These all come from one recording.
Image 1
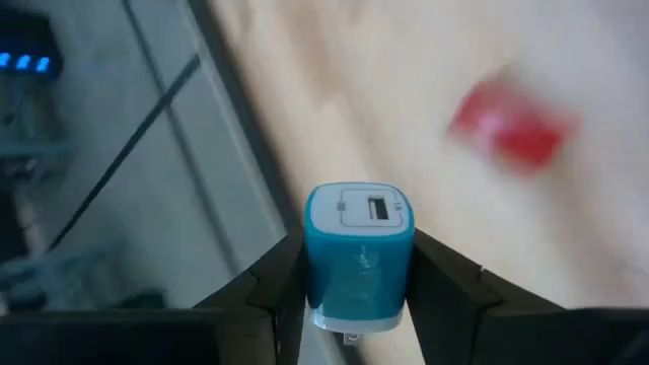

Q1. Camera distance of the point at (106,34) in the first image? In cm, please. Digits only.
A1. 235.2

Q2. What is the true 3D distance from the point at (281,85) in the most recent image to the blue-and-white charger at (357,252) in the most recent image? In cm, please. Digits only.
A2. 28.0

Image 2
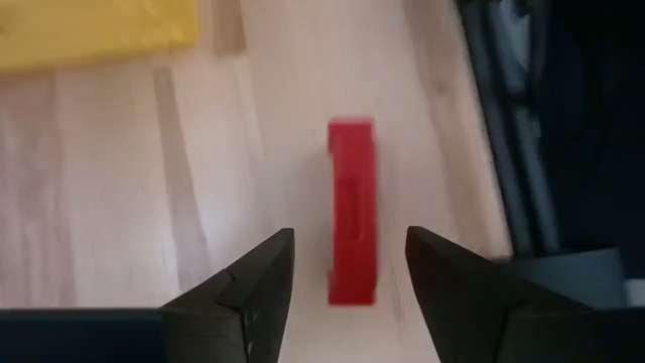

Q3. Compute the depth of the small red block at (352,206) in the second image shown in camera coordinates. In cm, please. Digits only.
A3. 11.4

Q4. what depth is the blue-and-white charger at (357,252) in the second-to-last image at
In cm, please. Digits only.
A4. 8.3

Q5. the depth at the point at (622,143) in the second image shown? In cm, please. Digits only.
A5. 16.0

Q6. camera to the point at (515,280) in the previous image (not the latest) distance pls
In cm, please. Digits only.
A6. 24.0

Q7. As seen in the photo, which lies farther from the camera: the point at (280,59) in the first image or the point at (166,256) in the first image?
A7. point at (166,256) in the first image

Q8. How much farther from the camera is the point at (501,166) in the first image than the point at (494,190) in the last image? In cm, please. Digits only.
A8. 7.5

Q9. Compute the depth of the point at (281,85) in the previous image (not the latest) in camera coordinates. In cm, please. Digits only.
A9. 33.1

